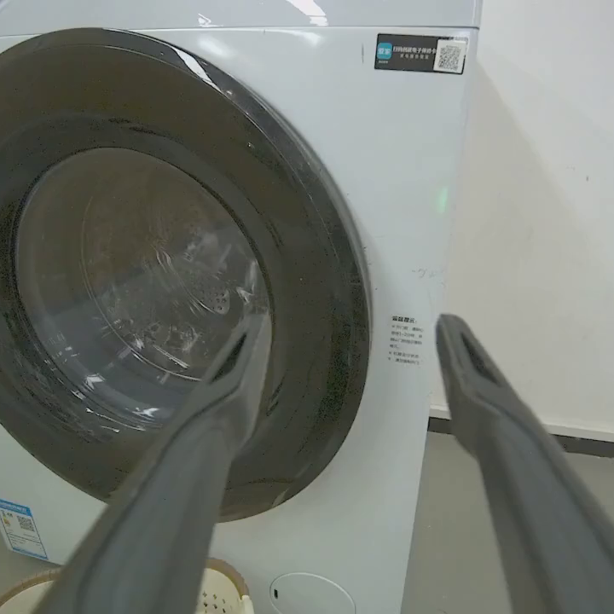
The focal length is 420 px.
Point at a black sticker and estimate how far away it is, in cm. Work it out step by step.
Pixel: (420, 54)
Endpoints: (376, 50), (465, 56)
Span in the image = sqrt((465 - 376)**2 + (56 - 50)**2) = 89 px
Physical span ~ 6.6 cm
Depth = focal length * physical span / span in the image = 420 * 6.6 / 89 = 31.1 cm
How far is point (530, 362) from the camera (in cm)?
90.2
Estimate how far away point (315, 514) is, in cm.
47.7
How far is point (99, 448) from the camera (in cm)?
47.1
